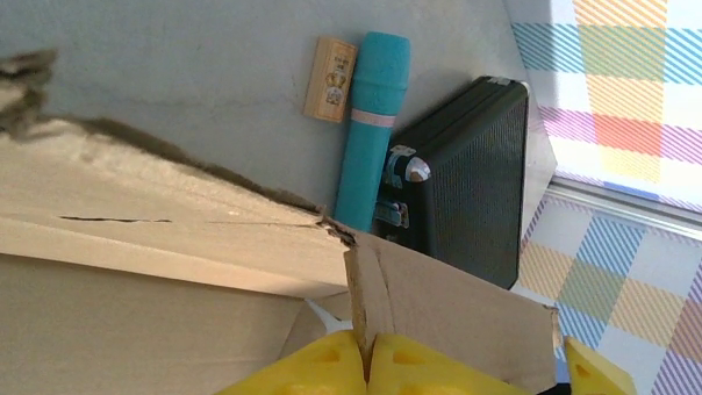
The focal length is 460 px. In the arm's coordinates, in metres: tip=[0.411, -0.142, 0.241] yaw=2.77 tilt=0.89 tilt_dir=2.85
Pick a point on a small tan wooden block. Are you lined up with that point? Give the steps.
Small tan wooden block: at (334, 55)
Spot straight below the gripper: (21, 154)
Offset right in the image ≈ 0.204 m
Offset up in the image ≈ 0.030 m
Image right, in the arm's axes = (cos(yaw), sin(yaw)) = (cos(2.77), sin(2.77)) = (-0.932, 0.363)
Image up, in the arm's axes = (-sin(yaw), cos(yaw)) = (-0.363, -0.932)
Move = offset right · image right + offset up · image up = 0.204 · (-0.932, 0.363) + 0.030 · (-0.363, -0.932) = (-0.201, 0.046) m
New position = tip + move = (0.411, -0.142) + (-0.201, 0.046) = (0.210, -0.096) m
Length of the move = √((-0.201)² + 0.046²) = 0.206 m
Lined up (within 0.02 m)? 0.206 ≥ 0.02, so no
